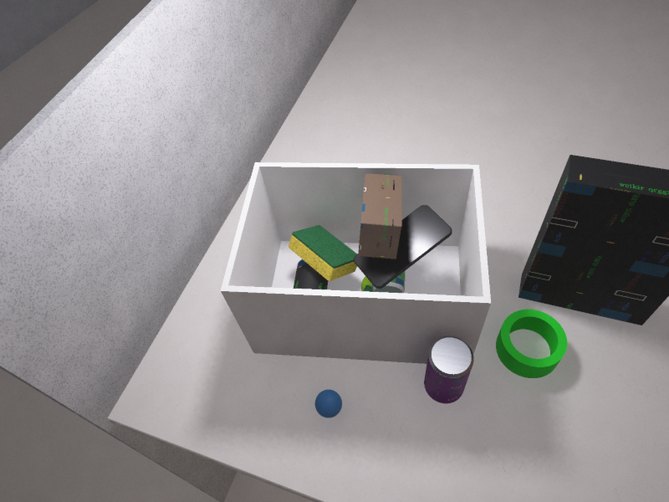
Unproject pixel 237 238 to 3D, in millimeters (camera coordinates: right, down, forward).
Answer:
(-150, -19, 775)

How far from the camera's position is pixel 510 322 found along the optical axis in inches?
33.03

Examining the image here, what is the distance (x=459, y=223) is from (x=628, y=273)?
0.287 m

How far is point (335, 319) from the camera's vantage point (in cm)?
75.8

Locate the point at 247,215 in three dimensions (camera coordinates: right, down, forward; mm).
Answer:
(-140, -58, 808)

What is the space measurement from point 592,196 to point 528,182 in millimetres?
416

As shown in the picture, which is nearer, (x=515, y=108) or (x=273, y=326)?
(x=273, y=326)

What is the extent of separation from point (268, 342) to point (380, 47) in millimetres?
952

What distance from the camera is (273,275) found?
0.988m

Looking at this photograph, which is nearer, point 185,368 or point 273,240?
point 185,368

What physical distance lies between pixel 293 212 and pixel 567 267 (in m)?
0.491

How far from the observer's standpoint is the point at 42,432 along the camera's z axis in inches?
69.61

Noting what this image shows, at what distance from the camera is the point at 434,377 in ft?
2.466

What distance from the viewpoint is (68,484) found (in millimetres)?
1658

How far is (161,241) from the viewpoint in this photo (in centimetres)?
95.4

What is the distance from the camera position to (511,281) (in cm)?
93.9

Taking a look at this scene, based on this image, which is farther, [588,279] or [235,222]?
[235,222]
